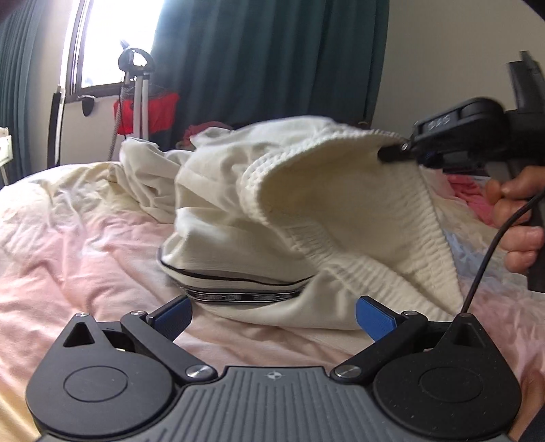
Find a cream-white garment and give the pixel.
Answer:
(272,211)

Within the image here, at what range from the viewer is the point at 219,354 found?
18.9 centimetres

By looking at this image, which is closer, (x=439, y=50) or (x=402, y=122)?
(x=439, y=50)

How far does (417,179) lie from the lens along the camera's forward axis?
222mm

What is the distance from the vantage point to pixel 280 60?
142.6cm

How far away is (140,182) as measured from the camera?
1.287ft

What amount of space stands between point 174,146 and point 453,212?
57.65 inches

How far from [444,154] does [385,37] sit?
87.70 inches

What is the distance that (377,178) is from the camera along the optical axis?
23.4 cm

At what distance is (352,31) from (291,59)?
25.12 inches

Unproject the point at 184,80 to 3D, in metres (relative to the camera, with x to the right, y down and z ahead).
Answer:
(-0.559, -0.975, 1.279)

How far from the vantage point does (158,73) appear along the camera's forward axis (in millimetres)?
1170

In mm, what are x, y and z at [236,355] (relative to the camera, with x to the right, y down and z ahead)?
(-31, 97, 192)

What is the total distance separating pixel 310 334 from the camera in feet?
0.70

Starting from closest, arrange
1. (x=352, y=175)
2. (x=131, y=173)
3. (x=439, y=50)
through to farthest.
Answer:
(x=352, y=175) < (x=131, y=173) < (x=439, y=50)

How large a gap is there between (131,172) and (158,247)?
0.686 feet

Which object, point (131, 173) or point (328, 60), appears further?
point (328, 60)

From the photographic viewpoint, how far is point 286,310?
0.21m
